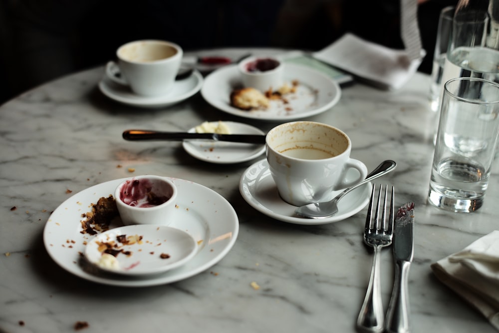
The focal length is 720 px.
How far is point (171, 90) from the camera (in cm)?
103.0
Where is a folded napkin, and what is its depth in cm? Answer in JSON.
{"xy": [371, 61], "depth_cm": 112.7}
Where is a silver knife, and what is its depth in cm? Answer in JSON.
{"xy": [191, 136], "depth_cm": 87.7}
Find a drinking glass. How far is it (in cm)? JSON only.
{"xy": [440, 55], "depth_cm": 101.1}
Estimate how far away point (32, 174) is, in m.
0.835
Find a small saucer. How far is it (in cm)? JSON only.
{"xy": [284, 211], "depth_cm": 75.9}
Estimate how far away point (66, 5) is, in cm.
139.0
